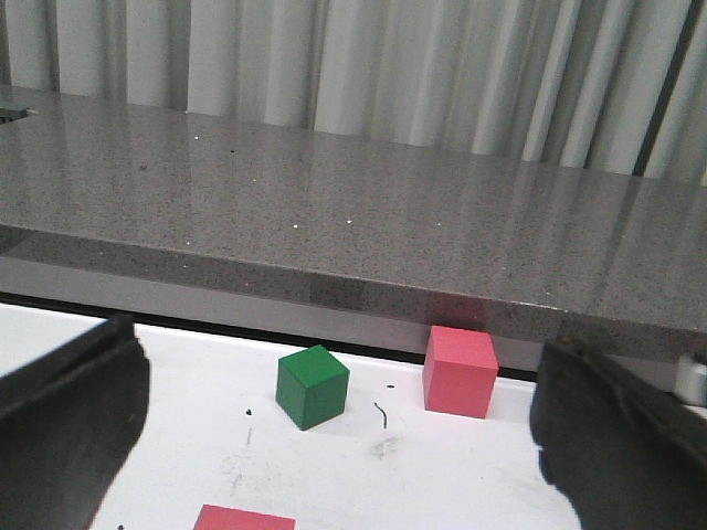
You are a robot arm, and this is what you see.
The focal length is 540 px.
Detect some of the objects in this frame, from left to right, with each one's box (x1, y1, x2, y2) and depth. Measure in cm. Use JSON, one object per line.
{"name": "green cube", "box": [276, 346, 349, 431], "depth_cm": 47.4}
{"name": "red cube", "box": [423, 326, 498, 418], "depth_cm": 50.8}

